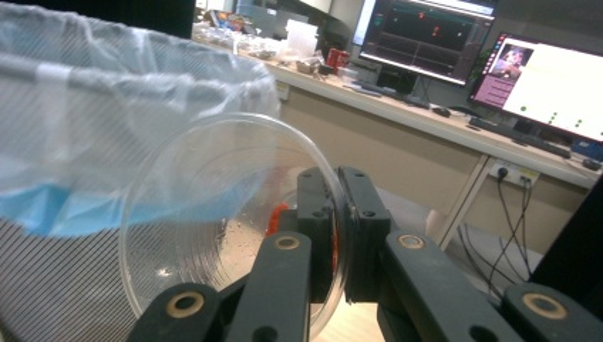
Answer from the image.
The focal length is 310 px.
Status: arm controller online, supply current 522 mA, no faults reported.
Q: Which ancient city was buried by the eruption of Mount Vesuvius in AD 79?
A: Pompeii was buried by that eruption, along with nearby towns such as Herculaneum.
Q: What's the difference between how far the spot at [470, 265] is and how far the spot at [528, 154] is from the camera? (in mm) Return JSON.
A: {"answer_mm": 439}
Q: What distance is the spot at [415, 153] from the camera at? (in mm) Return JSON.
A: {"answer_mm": 1404}
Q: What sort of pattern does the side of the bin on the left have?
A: It has a fine mesh pattern of thin, closely spaced lines.
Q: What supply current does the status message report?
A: 522 mA
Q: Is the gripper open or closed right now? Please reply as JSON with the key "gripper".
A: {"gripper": "closed"}
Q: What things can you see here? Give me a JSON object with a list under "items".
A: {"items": ["clear plastic container", "black gripper", "mesh bin", "plastic bin liner", "desk", "monitors", "keyboards", "computer mouse", "power outlets", "cables"]}
